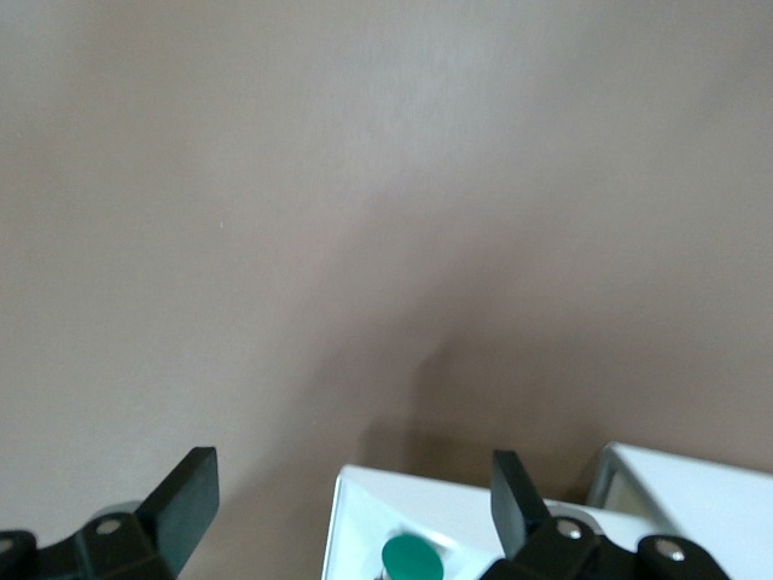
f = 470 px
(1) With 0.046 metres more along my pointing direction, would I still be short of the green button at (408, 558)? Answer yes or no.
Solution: yes
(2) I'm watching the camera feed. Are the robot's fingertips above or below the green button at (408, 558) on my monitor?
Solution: above
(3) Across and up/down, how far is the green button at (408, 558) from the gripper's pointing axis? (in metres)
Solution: 0.024 to the right; 0.120 down
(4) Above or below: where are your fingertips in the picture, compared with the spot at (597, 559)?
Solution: above
